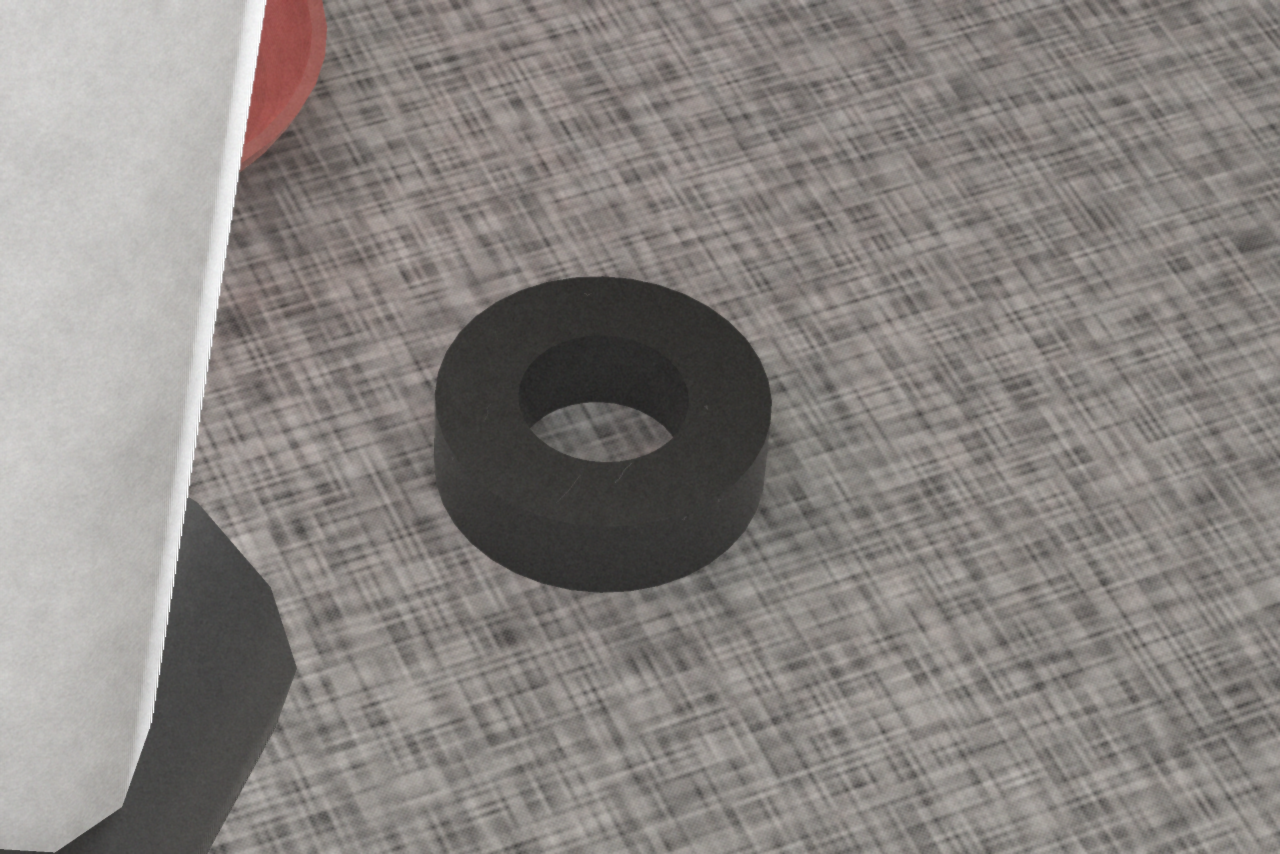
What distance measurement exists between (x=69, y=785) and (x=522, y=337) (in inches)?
9.43

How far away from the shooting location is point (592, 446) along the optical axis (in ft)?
2.384

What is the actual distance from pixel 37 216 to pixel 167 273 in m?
0.026

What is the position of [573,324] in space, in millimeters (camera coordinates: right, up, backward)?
(-13, 20, -722)

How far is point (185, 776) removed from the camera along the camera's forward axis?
52.9 centimetres

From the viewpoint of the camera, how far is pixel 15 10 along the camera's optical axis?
0.373 m

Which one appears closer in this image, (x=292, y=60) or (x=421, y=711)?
(x=421, y=711)

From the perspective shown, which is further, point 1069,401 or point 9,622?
point 1069,401

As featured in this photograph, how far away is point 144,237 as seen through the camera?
0.411 meters

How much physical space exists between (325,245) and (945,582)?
0.146m

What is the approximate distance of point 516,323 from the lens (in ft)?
2.366

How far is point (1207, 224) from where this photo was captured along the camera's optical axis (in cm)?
77.5

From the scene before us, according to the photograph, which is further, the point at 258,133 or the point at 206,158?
the point at 258,133

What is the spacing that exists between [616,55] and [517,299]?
9.4 cm

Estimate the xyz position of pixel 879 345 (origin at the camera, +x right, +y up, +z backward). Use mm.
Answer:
(47, 16, -748)

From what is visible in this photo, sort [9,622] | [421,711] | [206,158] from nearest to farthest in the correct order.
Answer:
[206,158] → [9,622] → [421,711]

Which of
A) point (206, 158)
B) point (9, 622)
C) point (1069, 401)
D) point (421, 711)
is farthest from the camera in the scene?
point (1069, 401)

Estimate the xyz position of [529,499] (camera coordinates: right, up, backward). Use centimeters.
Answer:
(-2.0, -1.3, -69.2)

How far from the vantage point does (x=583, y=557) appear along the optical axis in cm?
69.5

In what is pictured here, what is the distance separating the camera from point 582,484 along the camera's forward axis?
69.5 centimetres

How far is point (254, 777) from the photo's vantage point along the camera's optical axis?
67.1cm
